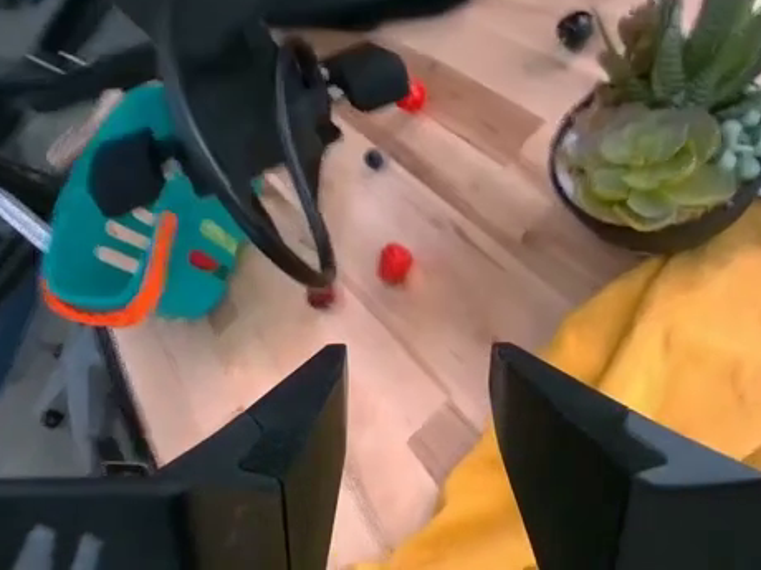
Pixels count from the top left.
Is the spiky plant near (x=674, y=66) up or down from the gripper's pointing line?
up
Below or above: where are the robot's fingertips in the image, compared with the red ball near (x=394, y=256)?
below
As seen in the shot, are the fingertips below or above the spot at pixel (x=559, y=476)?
above
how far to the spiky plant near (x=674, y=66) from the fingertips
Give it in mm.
202mm
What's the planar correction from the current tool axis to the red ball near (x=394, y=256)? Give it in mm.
right by 3mm / down by 65mm
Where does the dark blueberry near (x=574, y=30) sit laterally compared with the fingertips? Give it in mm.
right by 128mm
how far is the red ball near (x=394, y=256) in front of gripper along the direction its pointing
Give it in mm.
261mm
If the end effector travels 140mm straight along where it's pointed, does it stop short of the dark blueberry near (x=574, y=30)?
yes
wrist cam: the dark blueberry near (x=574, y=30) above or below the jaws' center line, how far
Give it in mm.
up by 84mm
